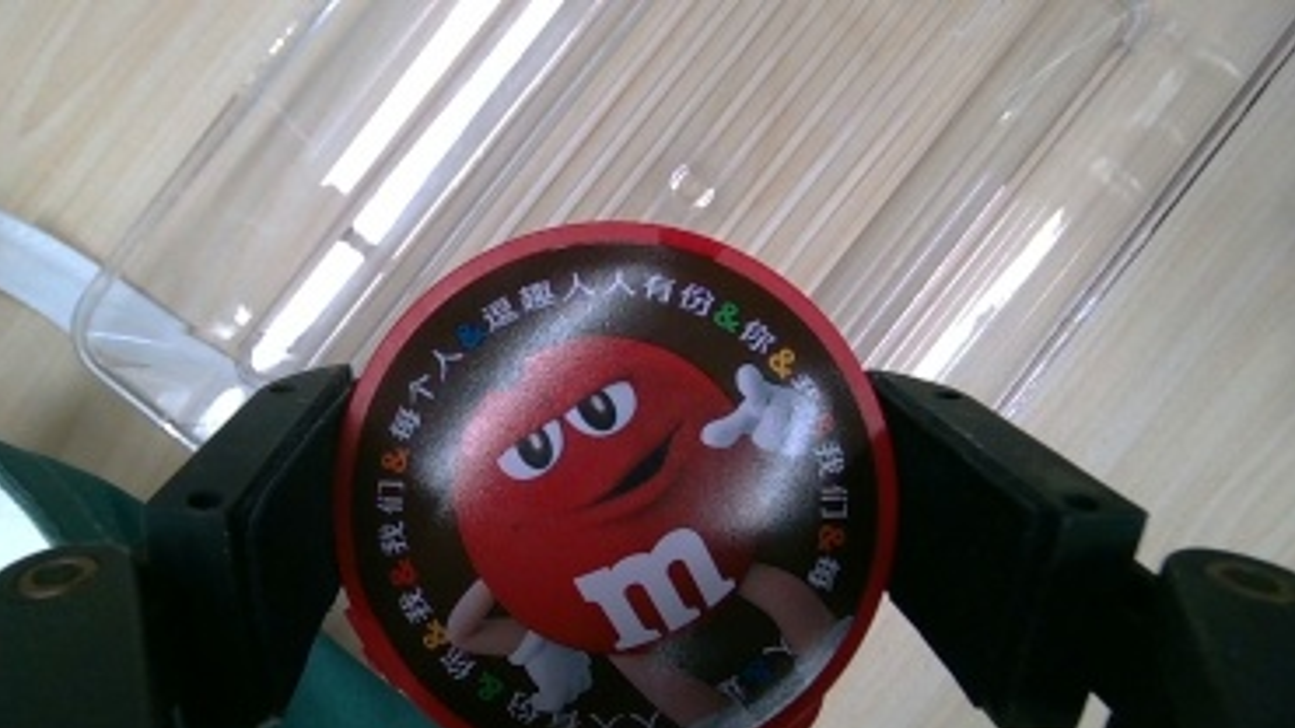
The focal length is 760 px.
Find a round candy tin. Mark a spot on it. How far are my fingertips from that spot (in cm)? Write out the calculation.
Where the fingertips would meet: pixel (624, 434), depth ~ 11.2 cm
Round candy tin: pixel (614, 502), depth ~ 8.8 cm
Ahead = object depth - fingertip depth = 8.8 - 11.2 = -2.4 cm
Right of the fingertips ~ -0.3 cm
Down from the fingertips ~ 0.7 cm
Total distance = sqrt(ahead**2 + right**2 + down**2) = sqrt((-2.4)**2 + (-0.3)**2 + 0.7**2) = 2.5 cm
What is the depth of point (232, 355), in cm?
22.8
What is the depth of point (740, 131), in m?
0.228
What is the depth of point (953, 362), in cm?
22.8
